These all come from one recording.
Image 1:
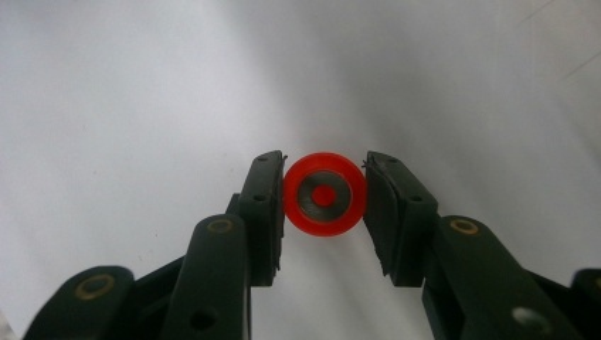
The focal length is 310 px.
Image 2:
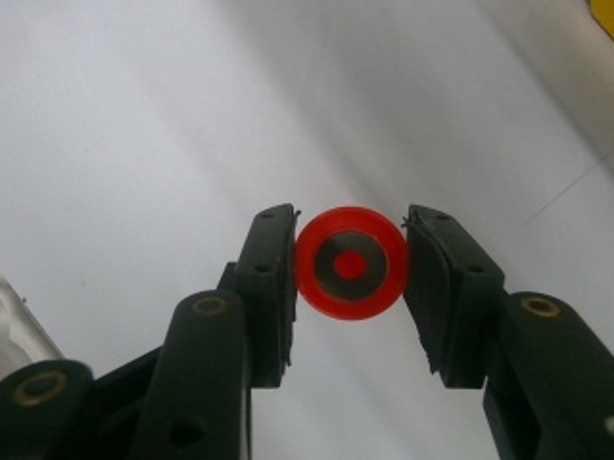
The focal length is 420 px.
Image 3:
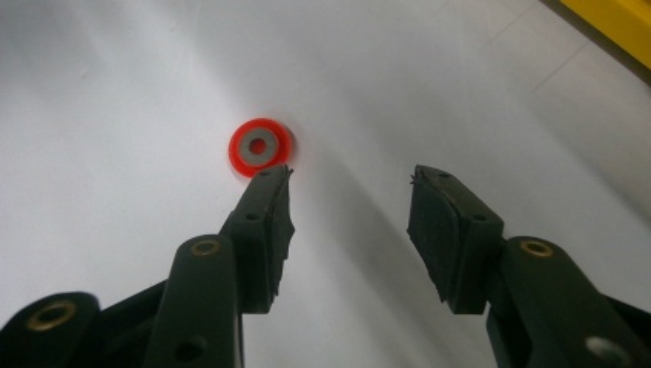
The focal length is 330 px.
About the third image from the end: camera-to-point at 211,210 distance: 14.2 cm
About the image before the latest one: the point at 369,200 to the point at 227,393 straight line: 15.3 cm
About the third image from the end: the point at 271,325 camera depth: 13.9 cm
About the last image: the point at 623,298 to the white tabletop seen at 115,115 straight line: 24.4 cm
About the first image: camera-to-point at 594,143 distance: 13.2 cm
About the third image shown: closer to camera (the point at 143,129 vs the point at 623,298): the point at 623,298
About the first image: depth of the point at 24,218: 14.7 cm
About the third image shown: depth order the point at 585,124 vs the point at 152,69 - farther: the point at 152,69
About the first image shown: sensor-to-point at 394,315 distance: 13.6 cm
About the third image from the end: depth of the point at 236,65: 14.4 cm
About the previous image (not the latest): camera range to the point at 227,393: 5.5 cm
